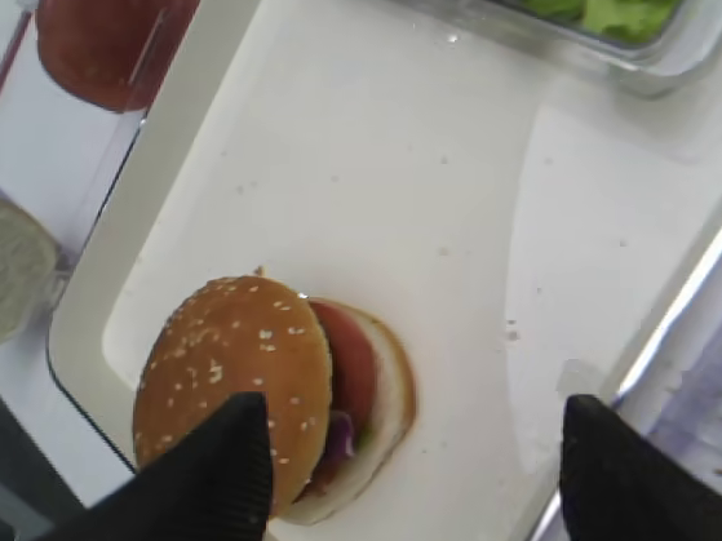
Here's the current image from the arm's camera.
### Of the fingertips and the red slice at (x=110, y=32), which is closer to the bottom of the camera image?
The fingertips.

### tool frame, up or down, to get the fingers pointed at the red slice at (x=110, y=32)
Up.

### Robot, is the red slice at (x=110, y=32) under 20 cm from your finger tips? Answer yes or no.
No.

